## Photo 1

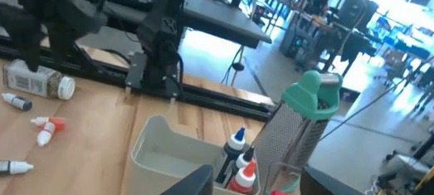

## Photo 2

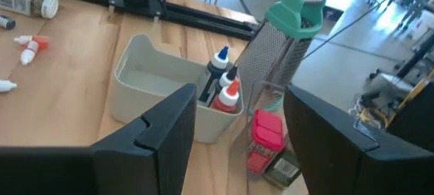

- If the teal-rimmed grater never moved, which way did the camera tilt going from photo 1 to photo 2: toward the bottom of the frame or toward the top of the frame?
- toward the bottom of the frame
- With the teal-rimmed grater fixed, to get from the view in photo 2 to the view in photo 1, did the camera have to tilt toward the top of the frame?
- yes
